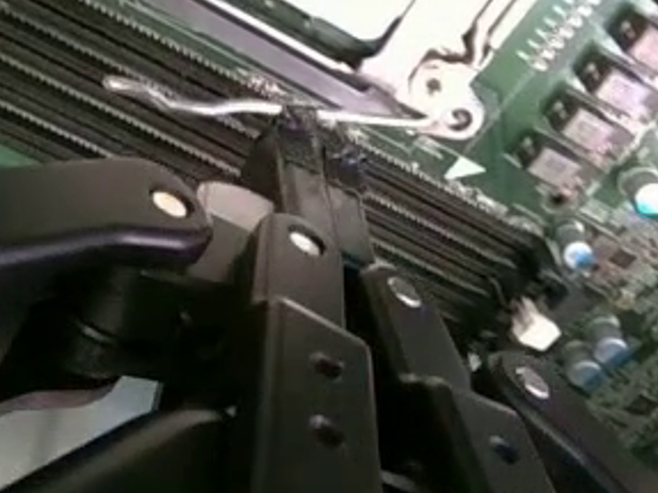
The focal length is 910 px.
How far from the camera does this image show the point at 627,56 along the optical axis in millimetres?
192

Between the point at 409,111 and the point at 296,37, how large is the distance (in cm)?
3.0

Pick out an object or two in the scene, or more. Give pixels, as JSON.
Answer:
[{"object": "thin wire lever", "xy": [209, 108]}]

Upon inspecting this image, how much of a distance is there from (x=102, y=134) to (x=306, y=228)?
0.281 feet

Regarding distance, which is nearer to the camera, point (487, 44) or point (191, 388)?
point (191, 388)

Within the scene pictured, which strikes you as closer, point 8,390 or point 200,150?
point 8,390

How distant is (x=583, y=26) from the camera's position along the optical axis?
0.619ft

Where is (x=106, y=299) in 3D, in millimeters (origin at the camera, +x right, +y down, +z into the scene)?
(-26, 6, 103)

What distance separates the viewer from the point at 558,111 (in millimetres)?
197

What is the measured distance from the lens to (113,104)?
18.8 cm

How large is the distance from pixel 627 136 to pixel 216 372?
0.130 meters

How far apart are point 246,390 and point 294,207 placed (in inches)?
1.96

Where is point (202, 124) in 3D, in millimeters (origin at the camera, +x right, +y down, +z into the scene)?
(-27, -26, 193)

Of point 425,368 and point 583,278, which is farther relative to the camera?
point 583,278

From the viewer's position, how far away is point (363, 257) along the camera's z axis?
13.0 cm

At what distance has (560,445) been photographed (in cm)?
11.1

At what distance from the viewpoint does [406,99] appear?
0.621 ft

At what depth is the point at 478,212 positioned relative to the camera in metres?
0.212
